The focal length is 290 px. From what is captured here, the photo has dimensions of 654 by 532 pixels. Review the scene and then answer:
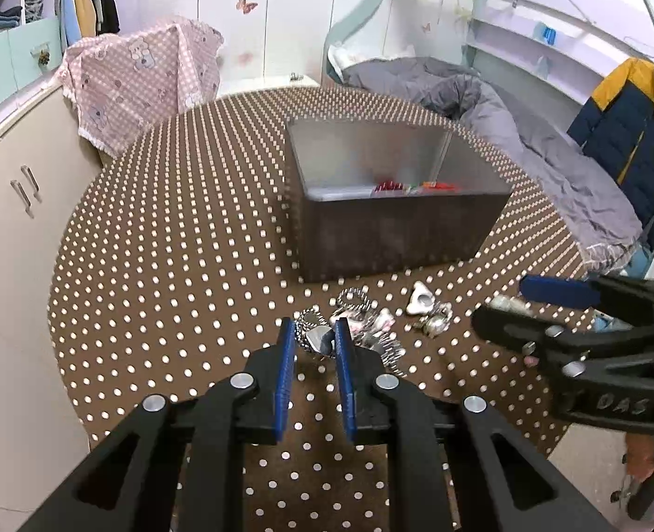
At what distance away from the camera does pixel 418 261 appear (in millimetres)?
191

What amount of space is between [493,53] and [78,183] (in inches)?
96.42

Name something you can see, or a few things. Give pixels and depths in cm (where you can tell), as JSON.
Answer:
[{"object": "grey metal tin", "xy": [397, 228], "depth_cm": 15.9}, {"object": "tangled silver charm chain", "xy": [358, 327]}]

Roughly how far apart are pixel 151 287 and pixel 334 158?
0.541 feet

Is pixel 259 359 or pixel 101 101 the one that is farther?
pixel 101 101

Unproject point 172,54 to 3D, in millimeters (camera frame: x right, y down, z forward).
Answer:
(-505, -701, 662)

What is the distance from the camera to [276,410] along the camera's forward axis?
0.071m

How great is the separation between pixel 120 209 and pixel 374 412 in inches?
10.02

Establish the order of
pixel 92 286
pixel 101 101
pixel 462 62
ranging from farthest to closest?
pixel 462 62 → pixel 101 101 → pixel 92 286

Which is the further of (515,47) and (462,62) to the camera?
(462,62)

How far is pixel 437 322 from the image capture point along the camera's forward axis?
0.163m

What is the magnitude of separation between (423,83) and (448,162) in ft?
4.103

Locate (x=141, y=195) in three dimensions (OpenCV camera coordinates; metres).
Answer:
(-0.169, -0.063, 0.220)

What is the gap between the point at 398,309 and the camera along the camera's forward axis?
0.576 ft

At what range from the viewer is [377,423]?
2.64 inches

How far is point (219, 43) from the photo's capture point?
107.1cm

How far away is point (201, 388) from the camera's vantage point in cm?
13.1

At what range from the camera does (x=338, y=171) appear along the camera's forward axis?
0.228 meters
